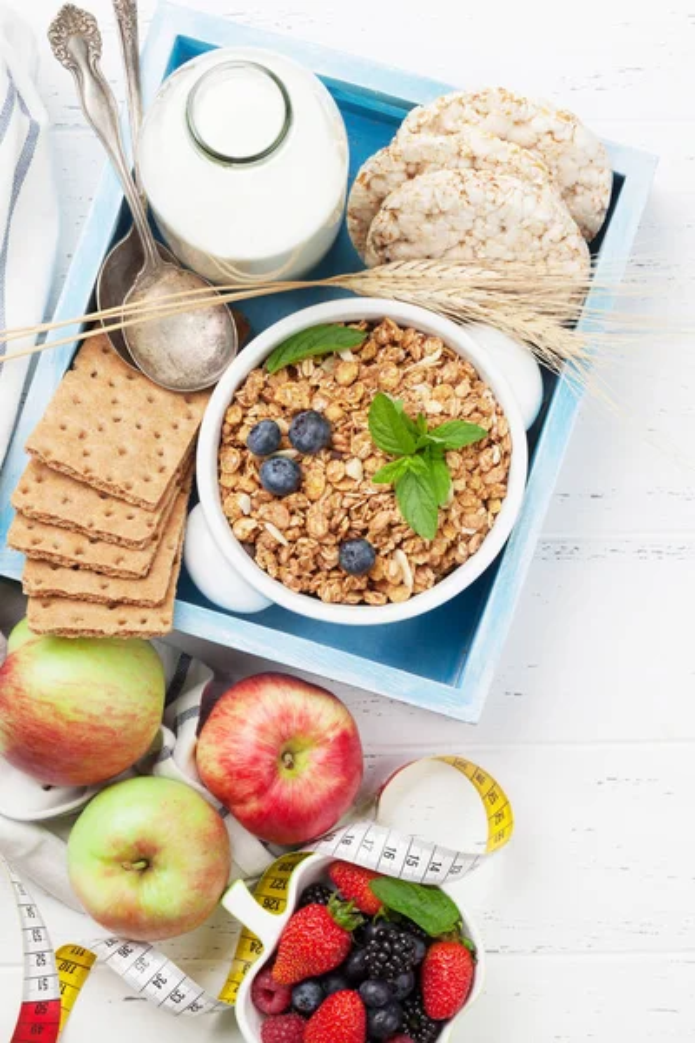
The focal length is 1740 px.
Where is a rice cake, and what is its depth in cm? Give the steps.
Pixel: (476, 223)
Edges: (376, 216), (579, 232)
Span in the image = sqrt((579 - 376)^2 + (232 - 216)^2) = 204 px
Physical span ≈ 8.8 cm
Distance from the camera = focal length * physical span / span in the image = 1740 * 8.8 / 204 = 75.1 cm
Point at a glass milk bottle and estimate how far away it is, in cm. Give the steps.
Pixel: (245, 166)
Edges: (223, 49), (266, 279)
Span in the image = sqrt((266 - 223)^2 + (279 - 49)^2) = 234 px
Physical span ≈ 9.7 cm
Distance from the camera = focal length * physical span / span in the image = 1740 * 9.7 / 234 = 72.1 cm
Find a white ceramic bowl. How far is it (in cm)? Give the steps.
Pixel: (230, 555)
Edges: (198, 586), (518, 350)
Span in the image = sqrt((518 - 198)^2 + (586 - 350)^2) = 398 px
Physical span ≈ 17.4 cm
Distance from the camera = focal length * physical span / span in the image = 1740 * 17.4 / 398 = 76.1 cm
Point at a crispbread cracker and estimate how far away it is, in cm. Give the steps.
Pixel: (117, 428)
Edges: (52, 400), (185, 456)
Span in the image = sqrt((185 - 52)^2 + (456 - 400)^2) = 144 px
Physical span ≈ 6.3 cm
Distance from the camera = focal length * physical span / span in the image = 1740 * 6.3 / 144 = 76.1 cm
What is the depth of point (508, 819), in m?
0.831
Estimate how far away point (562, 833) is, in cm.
85.4
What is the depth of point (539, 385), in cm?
77.9
